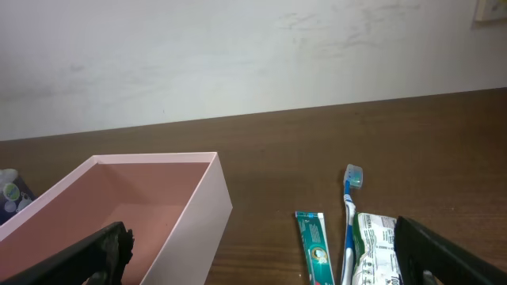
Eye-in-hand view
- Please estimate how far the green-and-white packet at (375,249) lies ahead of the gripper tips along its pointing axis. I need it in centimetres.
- approximately 10.0 centimetres
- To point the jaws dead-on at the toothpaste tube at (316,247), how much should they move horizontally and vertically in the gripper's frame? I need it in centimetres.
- 6.5 centimetres to the right, 13.4 centimetres down
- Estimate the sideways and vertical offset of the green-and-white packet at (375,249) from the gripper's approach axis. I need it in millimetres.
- 113 millimetres to the right, 116 millimetres down
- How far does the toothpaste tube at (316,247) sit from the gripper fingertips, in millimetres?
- approximately 192 millimetres
